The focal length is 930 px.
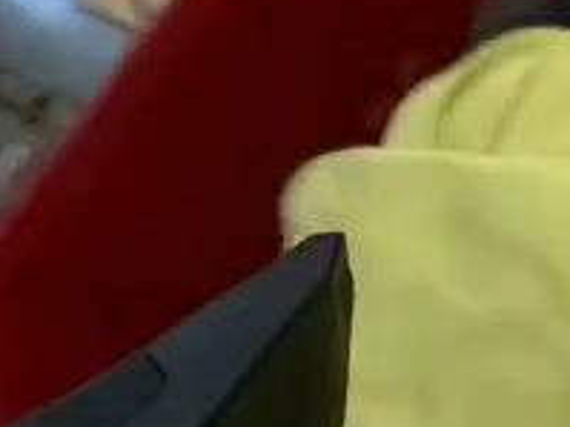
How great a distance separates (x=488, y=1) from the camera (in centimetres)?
51.5

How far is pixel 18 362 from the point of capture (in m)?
0.475

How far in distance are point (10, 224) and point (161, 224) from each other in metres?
0.071

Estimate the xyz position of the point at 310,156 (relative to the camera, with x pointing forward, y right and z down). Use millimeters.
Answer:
(524, 16, -32)

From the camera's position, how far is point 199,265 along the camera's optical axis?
0.513m

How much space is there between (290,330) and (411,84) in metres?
0.466

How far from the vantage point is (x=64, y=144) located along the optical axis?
48.5 cm

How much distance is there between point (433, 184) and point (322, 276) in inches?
7.56

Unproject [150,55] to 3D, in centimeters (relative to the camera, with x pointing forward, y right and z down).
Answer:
(48.5, -6.6, -8.0)

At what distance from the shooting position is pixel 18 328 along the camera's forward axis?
481 mm

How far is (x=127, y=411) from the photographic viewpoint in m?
0.070

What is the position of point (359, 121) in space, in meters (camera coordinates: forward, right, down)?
(0.530, 0.043, -0.052)

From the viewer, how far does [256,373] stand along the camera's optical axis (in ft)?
0.246

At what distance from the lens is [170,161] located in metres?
0.495

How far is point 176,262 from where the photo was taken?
1.667 ft

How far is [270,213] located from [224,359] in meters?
0.446
